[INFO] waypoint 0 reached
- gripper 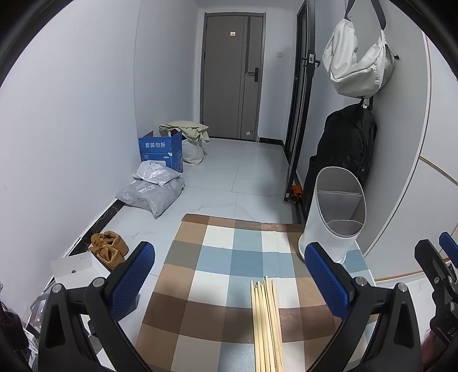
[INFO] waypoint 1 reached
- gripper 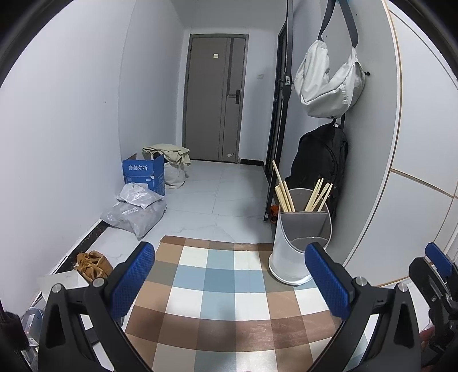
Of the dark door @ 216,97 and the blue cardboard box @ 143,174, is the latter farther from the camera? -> No
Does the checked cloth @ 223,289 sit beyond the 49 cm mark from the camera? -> No
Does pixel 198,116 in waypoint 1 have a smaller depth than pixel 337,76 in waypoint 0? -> No
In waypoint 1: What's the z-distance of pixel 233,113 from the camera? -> ~214.0 cm
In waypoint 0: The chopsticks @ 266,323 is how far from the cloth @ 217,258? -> ~14.5 cm
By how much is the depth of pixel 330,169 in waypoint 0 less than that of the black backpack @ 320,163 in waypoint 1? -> 18.4 cm
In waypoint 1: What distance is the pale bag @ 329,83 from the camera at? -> ~32.6 cm
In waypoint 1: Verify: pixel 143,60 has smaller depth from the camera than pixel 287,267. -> No
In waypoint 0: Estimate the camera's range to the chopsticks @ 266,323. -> ~19.5 cm
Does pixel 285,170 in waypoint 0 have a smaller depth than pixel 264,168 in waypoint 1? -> Yes
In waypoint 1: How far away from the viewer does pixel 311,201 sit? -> ~31.7 cm
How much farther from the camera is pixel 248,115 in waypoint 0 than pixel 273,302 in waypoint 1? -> 187.4 cm
